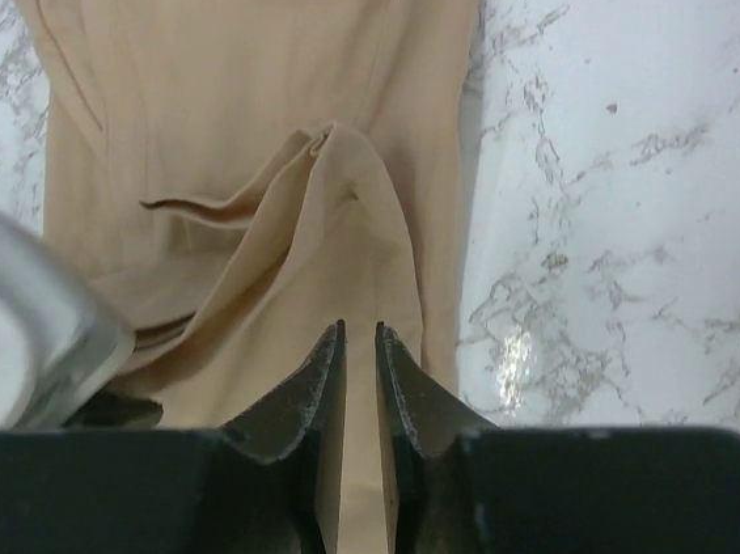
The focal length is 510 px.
(1) Ranking point (204, 199) and point (60, 383) by distance from the camera, which comes out farther?
Solution: point (204, 199)
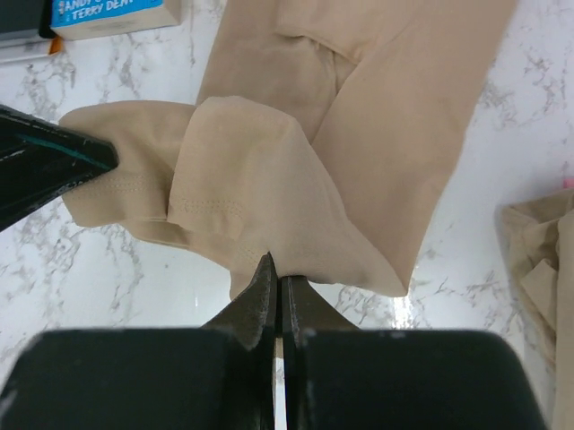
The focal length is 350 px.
(2) Ranking point (291, 160) and point (514, 95) by distance from the camera, which comes out farther?
Solution: point (514, 95)
